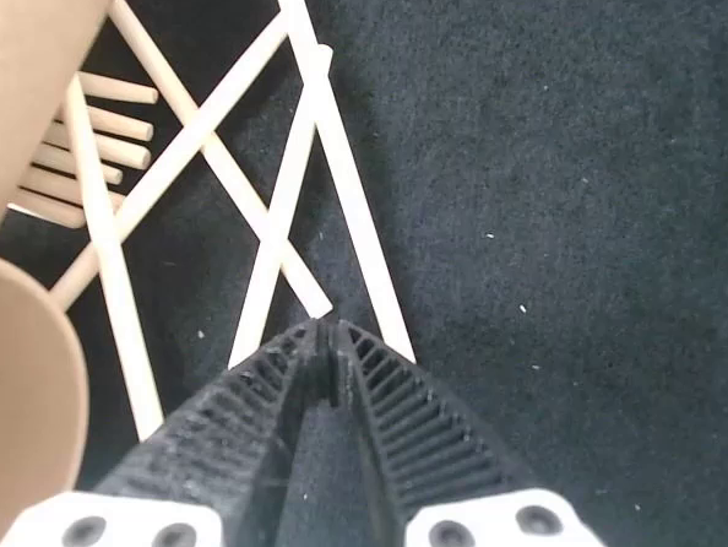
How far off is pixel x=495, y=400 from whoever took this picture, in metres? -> 0.133 metres
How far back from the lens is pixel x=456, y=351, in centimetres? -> 13.4 centimetres
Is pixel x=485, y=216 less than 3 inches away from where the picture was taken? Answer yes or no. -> no
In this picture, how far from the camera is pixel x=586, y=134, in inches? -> 5.3 inches
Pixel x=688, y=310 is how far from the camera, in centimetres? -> 13.2 centimetres
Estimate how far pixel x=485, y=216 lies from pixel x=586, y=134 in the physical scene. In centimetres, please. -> 3.1 centimetres
